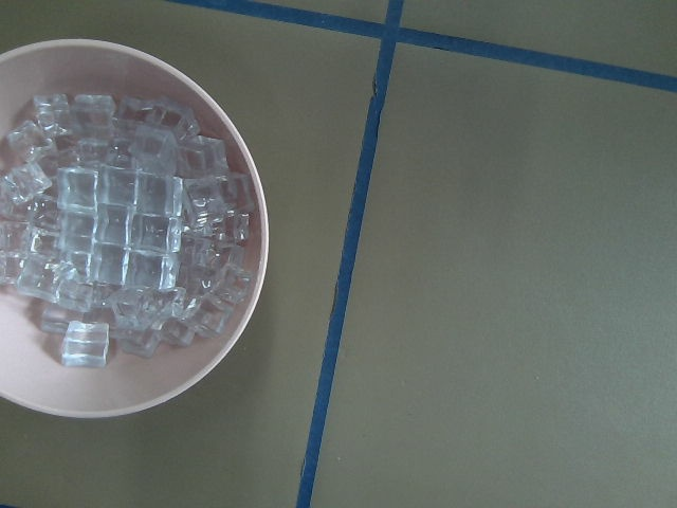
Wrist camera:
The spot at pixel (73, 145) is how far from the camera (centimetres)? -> Estimated at 30.1 cm.
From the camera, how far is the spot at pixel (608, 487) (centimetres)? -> That's 36.3 cm.
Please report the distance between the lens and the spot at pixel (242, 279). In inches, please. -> The depth is 12.0 in.
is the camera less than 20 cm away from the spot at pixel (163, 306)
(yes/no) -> no
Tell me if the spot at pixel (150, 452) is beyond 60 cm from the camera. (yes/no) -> no
